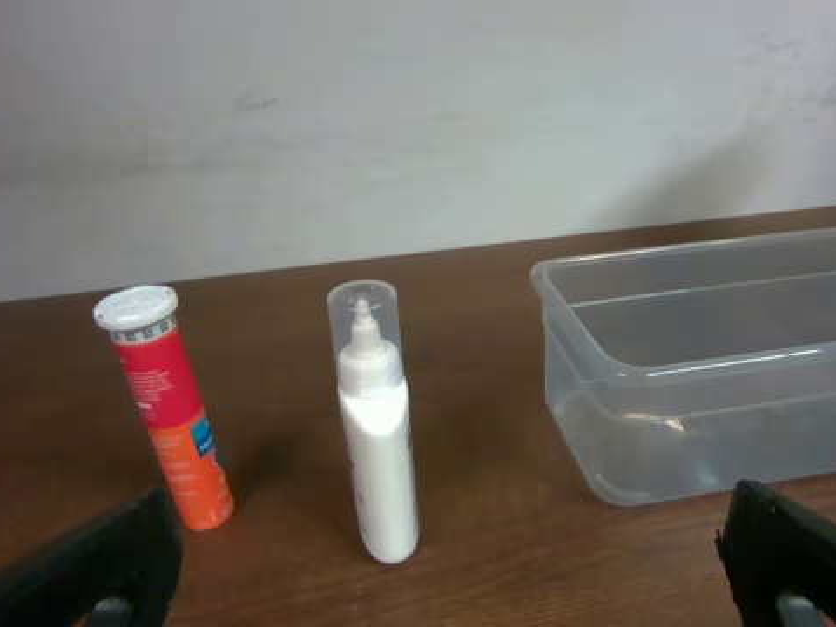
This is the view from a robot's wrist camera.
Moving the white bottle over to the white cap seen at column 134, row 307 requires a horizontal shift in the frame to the left.
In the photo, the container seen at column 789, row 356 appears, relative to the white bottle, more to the right.
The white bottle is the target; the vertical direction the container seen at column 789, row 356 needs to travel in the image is down.
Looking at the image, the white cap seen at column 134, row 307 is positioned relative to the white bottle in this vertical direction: up.
